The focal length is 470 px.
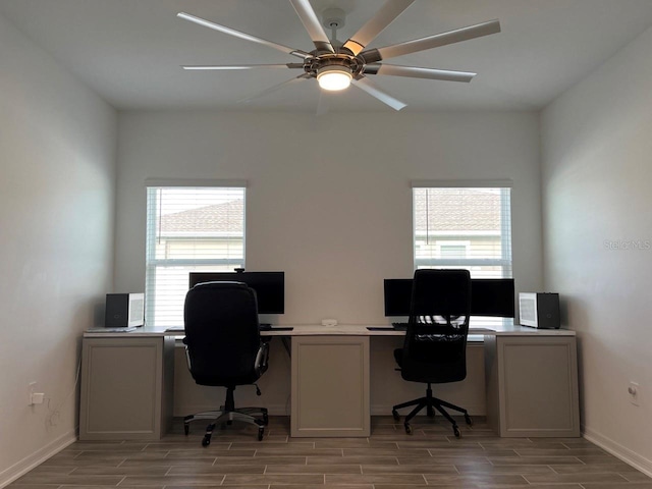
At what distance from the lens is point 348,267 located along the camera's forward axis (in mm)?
4359

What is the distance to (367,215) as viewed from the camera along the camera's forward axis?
173 inches

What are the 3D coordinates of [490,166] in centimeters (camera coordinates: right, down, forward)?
(155, -73, 446)

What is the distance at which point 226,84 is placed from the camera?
3.82 metres

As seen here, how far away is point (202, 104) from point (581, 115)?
3.20 meters

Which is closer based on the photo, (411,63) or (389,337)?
(411,63)

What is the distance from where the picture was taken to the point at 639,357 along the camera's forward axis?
3.10 m

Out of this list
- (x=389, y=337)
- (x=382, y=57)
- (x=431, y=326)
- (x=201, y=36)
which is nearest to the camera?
(x=382, y=57)

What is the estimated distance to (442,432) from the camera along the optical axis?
3789 millimetres

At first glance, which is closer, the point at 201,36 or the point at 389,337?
the point at 201,36

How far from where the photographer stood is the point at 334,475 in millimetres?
2975

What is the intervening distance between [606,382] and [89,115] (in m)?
4.53

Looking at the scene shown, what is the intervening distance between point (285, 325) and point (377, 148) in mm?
1852

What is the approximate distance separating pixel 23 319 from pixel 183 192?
182 centimetres

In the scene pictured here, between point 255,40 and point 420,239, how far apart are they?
2588 millimetres

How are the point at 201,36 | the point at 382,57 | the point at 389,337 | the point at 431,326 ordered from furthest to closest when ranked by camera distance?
the point at 389,337
the point at 431,326
the point at 201,36
the point at 382,57

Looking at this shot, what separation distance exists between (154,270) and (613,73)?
4.05m

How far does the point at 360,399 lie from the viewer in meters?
3.70

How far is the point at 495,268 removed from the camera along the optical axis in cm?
443

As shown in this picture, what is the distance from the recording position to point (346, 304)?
4328 mm

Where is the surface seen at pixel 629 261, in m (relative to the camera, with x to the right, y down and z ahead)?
(2.04, 0.11, 3.19)

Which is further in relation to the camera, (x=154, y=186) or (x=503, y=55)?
(x=154, y=186)

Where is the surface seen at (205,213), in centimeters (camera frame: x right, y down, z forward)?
(-113, -29, 445)
